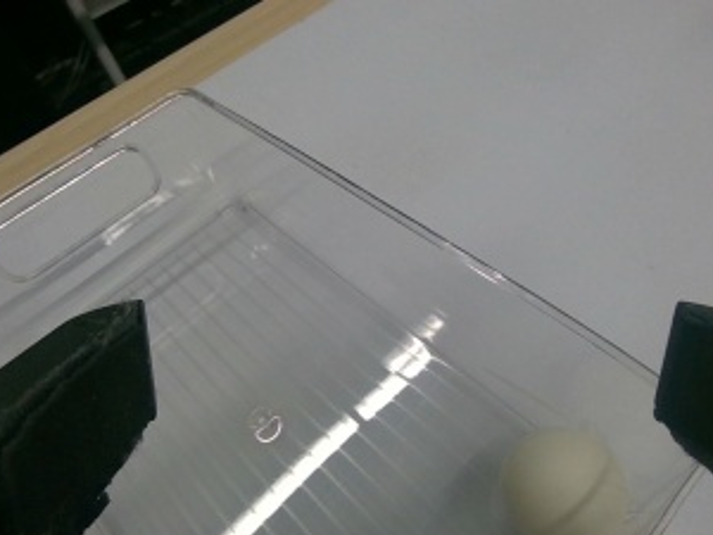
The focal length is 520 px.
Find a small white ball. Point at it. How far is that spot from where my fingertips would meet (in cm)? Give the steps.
Where the fingertips would meet: at (405, 315), depth ≈ 11.2 cm
Small white ball: at (566, 488), depth ≈ 15.4 cm
Ahead = object depth − fingertip depth = 15.4 − 11.2 = 4.2 cm
Right of the fingertips ≈ 5.2 cm
Down from the fingertips ≈ 5.5 cm
Straight-line distance = √(ahead² + right² + down²) = √(4.2² + 5.2² + 5.5²) = 8.7 cm
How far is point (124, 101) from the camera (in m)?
0.415
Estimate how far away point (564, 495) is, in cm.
15.3
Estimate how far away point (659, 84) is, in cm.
31.7
